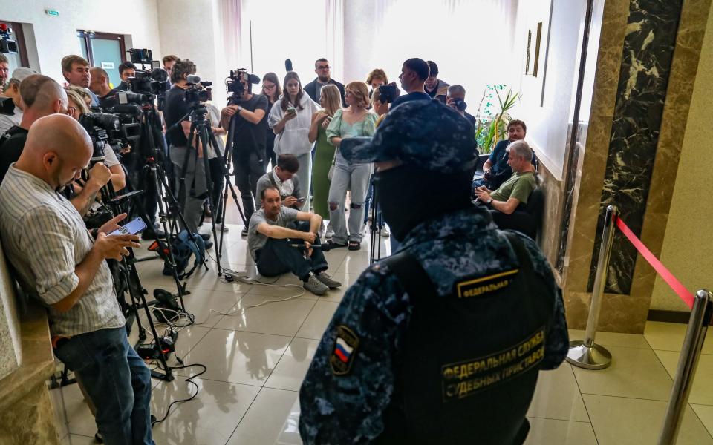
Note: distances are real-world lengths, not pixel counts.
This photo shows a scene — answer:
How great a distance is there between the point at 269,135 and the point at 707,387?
4.28 metres

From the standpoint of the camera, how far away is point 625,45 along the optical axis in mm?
2717

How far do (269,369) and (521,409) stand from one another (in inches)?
75.0

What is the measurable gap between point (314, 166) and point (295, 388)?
101 inches

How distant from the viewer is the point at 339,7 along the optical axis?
8047mm

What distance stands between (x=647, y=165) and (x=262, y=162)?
127 inches

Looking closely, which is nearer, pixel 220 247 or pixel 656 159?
pixel 656 159

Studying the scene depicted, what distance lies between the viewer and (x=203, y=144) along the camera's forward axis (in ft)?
12.5

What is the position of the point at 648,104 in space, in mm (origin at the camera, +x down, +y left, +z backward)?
(-660, -1634, -2785)

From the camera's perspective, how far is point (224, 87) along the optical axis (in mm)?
8914

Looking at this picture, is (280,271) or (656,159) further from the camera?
(280,271)

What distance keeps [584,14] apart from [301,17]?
20.1 feet

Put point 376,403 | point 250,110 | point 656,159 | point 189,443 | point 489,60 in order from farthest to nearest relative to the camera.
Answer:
1. point 489,60
2. point 250,110
3. point 656,159
4. point 189,443
5. point 376,403

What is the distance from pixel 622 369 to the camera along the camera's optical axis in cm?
276

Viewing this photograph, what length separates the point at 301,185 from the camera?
4859 mm

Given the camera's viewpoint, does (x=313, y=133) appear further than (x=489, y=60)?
No

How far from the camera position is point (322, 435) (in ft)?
3.04

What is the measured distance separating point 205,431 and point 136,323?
4.27ft

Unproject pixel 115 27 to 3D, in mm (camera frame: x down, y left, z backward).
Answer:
(-2931, 3610, -7441)

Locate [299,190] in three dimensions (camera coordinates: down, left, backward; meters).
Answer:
(-0.28, 0.49, -4.27)

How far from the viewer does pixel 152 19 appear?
830 centimetres

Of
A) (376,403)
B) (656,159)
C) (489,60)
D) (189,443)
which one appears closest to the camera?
(376,403)

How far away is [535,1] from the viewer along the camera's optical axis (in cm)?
581
